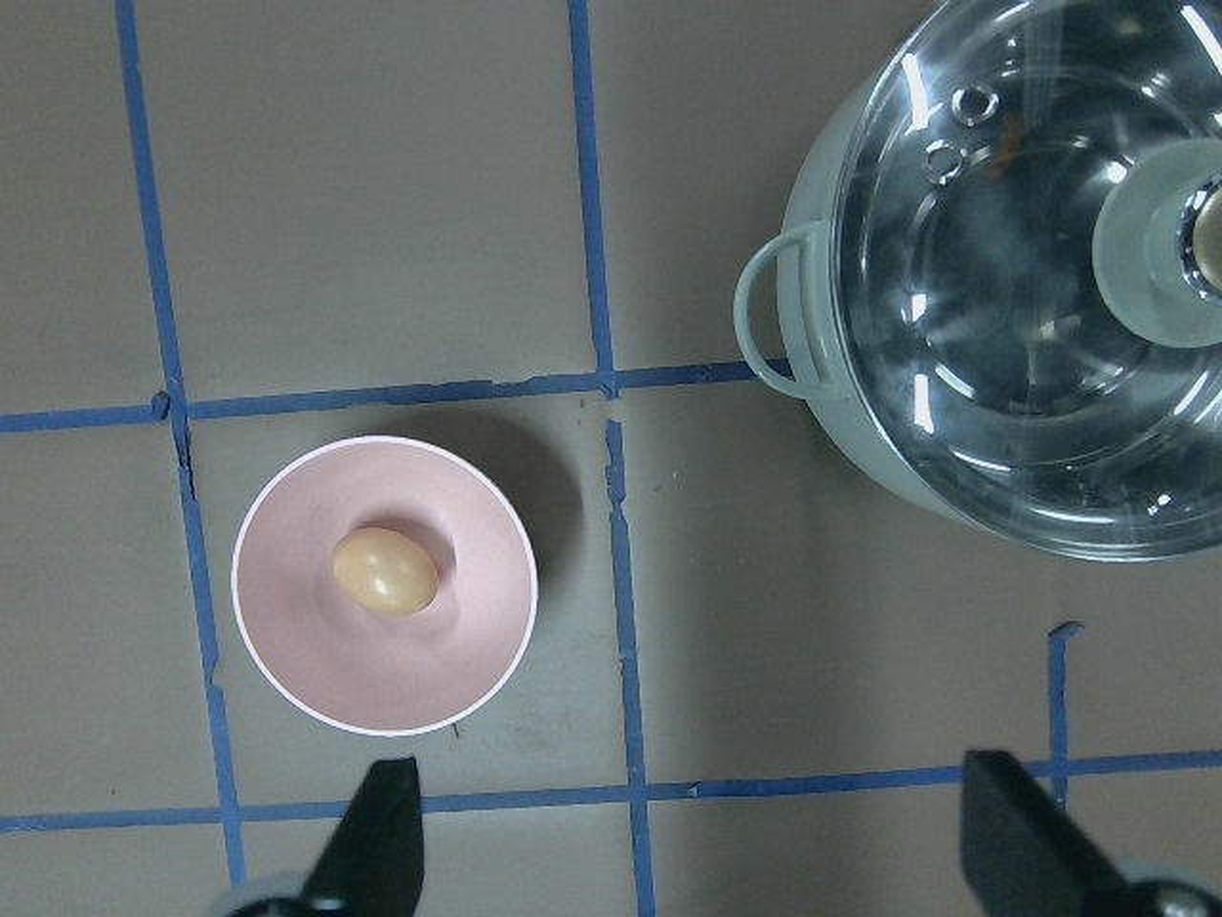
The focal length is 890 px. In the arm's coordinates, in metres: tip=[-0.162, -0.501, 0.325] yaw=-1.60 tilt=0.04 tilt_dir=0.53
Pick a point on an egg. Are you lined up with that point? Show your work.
Egg: at (388, 572)
Spot straight below the gripper: (657, 520)
Offset right in the image ≈ -0.141 m
Offset up in the image ≈ -0.019 m
Image right, in the arm's axes = (cos(yaw), sin(yaw)) = (cos(-1.60), sin(-1.60)) = (-0.029, -1.000)
Image up, in the arm's axes = (-sin(yaw), cos(yaw)) = (1.000, -0.029)
Move = offset right × image right + offset up × image up = -0.141 × (-0.029, -1.000) + (-0.019) × (1.000, -0.029) = (-0.015, 0.142) m
New position = tip + move = (-0.162, -0.501) + (-0.015, 0.142) = (-0.177, -0.359) m
Distance to move = √((-0.015)² + 0.142²) = 0.143 m
Lined up (within 0.02 m)? 0.143 ≥ 0.02, so no
